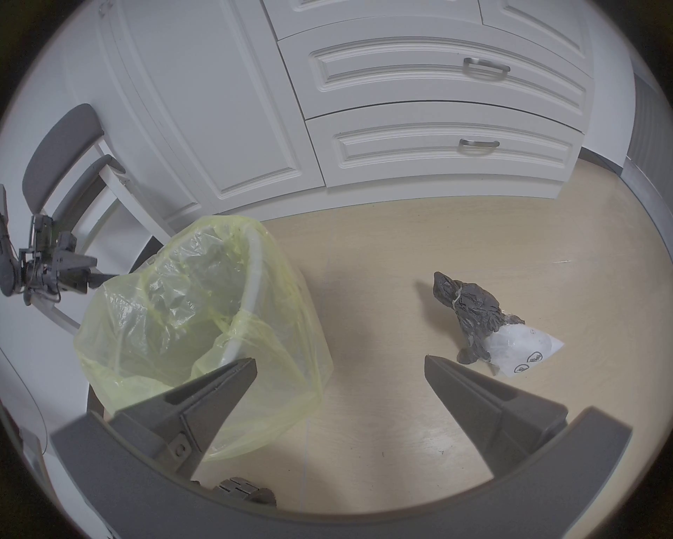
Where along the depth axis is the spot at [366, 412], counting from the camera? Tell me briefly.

From the lens, the spot at [366, 412] is about 236 mm away.

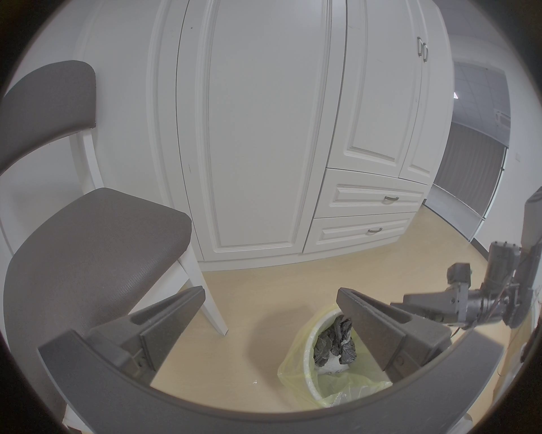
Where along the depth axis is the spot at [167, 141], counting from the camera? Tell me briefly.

From the lens, the spot at [167, 141] is about 279 mm away.

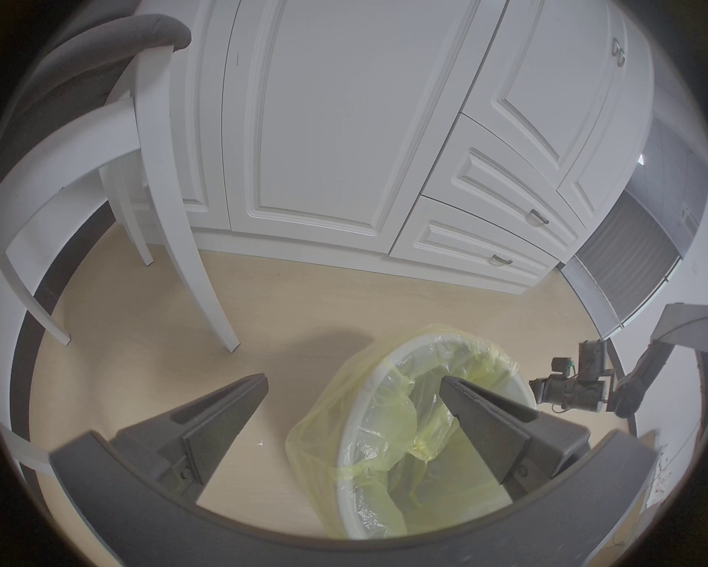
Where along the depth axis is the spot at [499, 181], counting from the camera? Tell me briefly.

From the lens, the spot at [499, 181] is about 336 mm away.

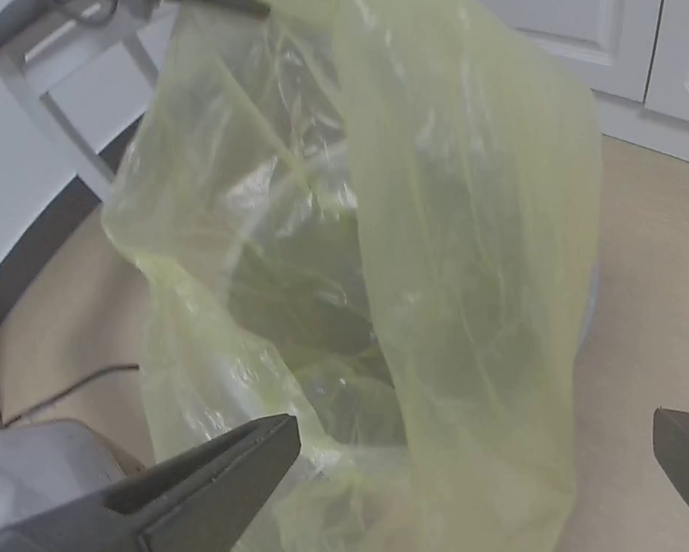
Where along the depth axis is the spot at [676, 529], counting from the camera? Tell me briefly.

From the lens, the spot at [676, 529] is about 233 mm away.

